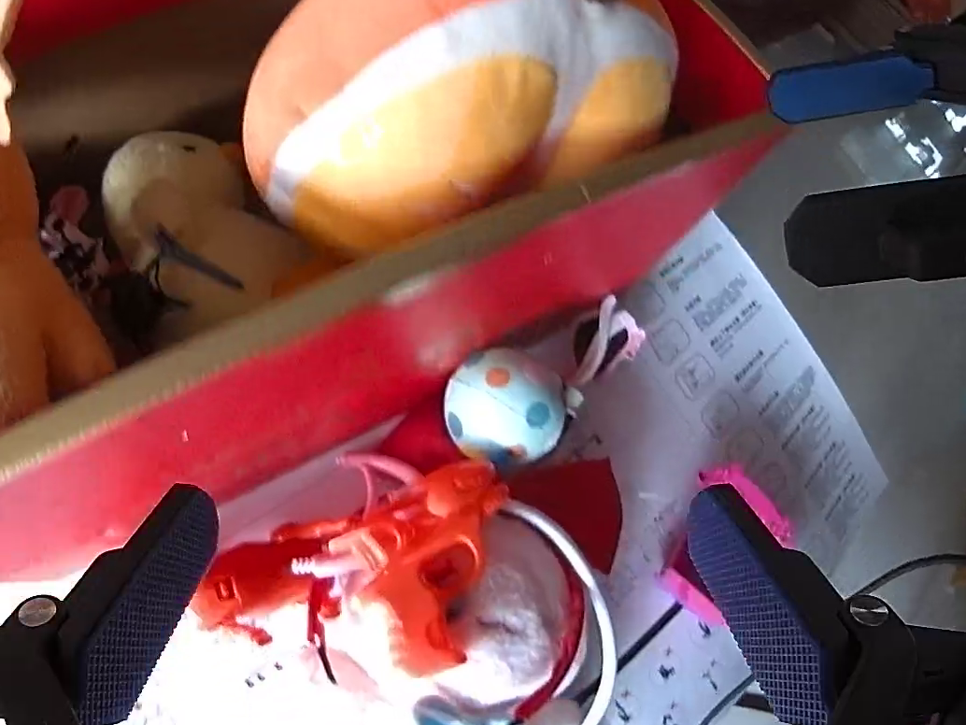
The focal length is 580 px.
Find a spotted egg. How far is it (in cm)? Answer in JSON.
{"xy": [507, 408], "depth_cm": 32.0}
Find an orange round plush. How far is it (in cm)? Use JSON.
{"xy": [460, 85], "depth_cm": 18.0}
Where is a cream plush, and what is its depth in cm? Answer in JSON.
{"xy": [178, 206], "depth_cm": 28.3}
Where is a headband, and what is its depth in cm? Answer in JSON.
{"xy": [606, 637], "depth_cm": 28.9}
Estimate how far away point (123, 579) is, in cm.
7.6
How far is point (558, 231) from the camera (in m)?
0.20
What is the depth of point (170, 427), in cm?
16.1
